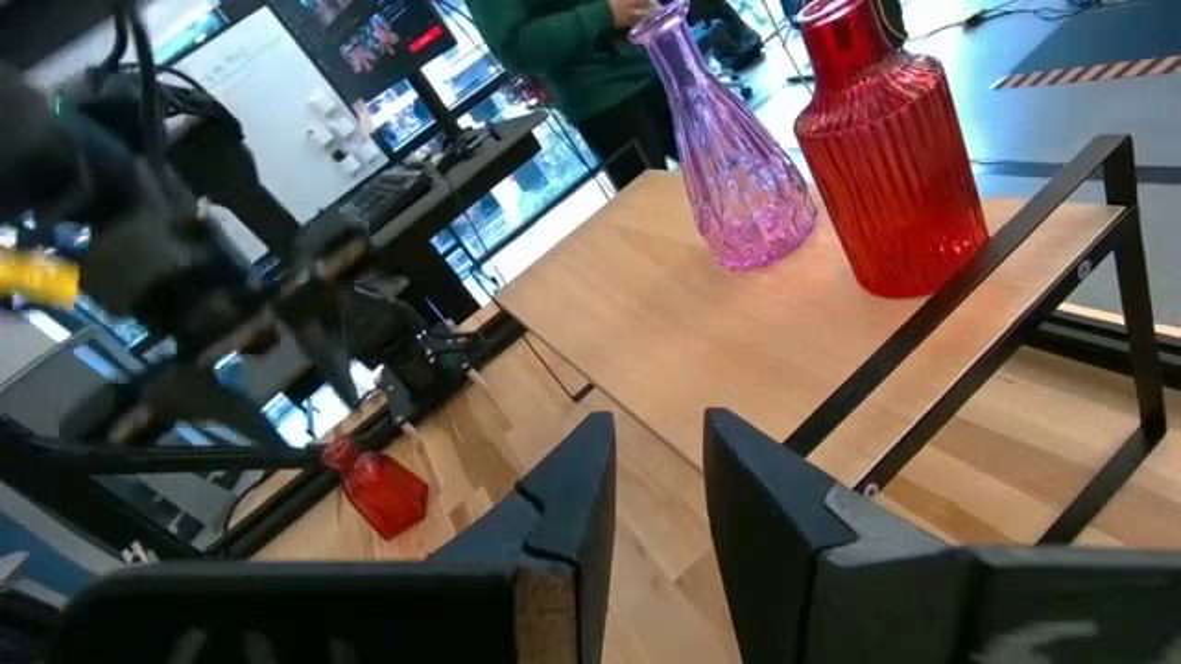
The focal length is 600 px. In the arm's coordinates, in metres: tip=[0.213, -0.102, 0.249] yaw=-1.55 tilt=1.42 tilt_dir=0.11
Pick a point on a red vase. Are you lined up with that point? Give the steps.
Red vase: pixel (879, 137)
Where the gripper would land if lowered straight down: below the picture
Error right in the picture ≈ 0.091 m
Error up in the picture ≈ 0.149 m
Picture right, in the arm's axes = (cos(yaw), sin(yaw)) = (cos(-1.55), sin(-1.55)) = (0.021, -1.000)
Picture up, in the arm's axes = (-sin(yaw), cos(yaw)) = (1.000, 0.021)
Move = error right · picture right + error up · picture up = 0.091 · (0.021, -1.000) + 0.149 · (1.000, 0.021) = (0.151, -0.088) m
Target = tip + move = (0.213, -0.102) + (0.151, -0.088) = (0.364, -0.190) m
Distance to move = √(0.151² + (-0.088)²) = 0.175 m
Lined up (within 0.02 m)? 0.175 ≥ 0.02, so no
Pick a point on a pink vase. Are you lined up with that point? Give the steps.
Pink vase: pixel (744, 183)
Where the gripper would land if lowered straight down: below the picture
Error right in the picture ≈ 0.045 m
Error up in the picture ≈ 0.248 m
Picture right, in the arm's axes = (cos(yaw), sin(yaw)) = (cos(-1.55), sin(-1.55)) = (0.021, -1.000)
Picture up, in the arm's axes = (-sin(yaw), cos(yaw)) = (1.000, 0.021)
Move = error right · picture right + error up · picture up = 0.045 · (0.021, -1.000) + 0.248 · (1.000, 0.021) = (0.249, -0.040) m
Target = tip + move = (0.213, -0.102) + (0.249, -0.040) = (0.462, -0.142) m
Distance to move = √(0.249² + (-0.040)²) = 0.252 m
Lined up (within 0.02 m)? 0.252 ≥ 0.02, so no
